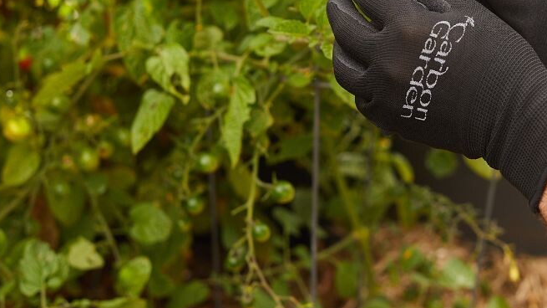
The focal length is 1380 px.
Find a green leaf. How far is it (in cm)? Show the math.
Position in the image: (237, 117)
Endpoints: (230, 166), (244, 77)
Size in pixels = √((244 - 230)² + (166 - 77)²) = 90 px
Actual size ≈ 6.9 cm
Distance from the camera = focal length × actual size / size in pixels = 1380 × 6.9 / 90 = 105.8 cm
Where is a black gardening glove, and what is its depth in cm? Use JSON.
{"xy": [531, 9], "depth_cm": 103.7}
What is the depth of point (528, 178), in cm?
97.1
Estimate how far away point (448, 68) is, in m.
0.978
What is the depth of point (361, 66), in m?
0.994
